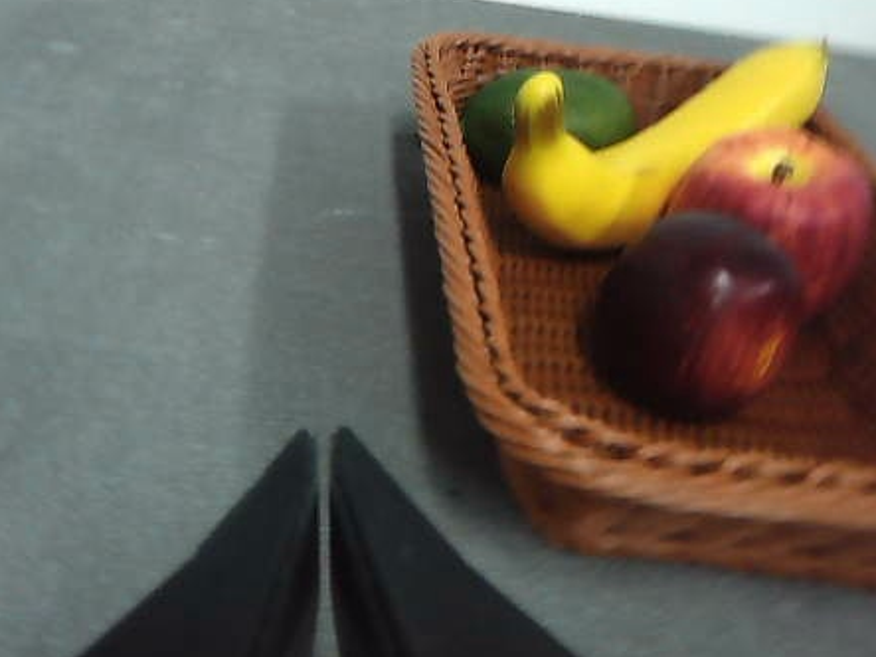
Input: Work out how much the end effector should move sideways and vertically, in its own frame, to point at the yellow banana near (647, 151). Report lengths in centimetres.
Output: Move 13.4 cm to the right and 2.6 cm down.
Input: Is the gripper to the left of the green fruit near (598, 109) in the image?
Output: yes
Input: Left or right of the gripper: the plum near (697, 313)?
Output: Right, that's it.
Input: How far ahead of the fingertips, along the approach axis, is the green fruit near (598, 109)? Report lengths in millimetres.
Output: 292 mm more.
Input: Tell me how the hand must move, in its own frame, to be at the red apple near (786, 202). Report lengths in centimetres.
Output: In the end effector's own frame, reaching the red apple near (786, 202) takes a move of 15.9 cm to the right, 2.7 cm down and 19.4 cm forward.
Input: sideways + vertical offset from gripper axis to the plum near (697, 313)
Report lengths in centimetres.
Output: The sideways and vertical offset from the gripper's axis to the plum near (697, 313) is 11.2 cm to the right and 4.6 cm down.
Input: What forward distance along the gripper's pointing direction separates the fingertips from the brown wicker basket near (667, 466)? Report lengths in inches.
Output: That'd be 3.1 in.
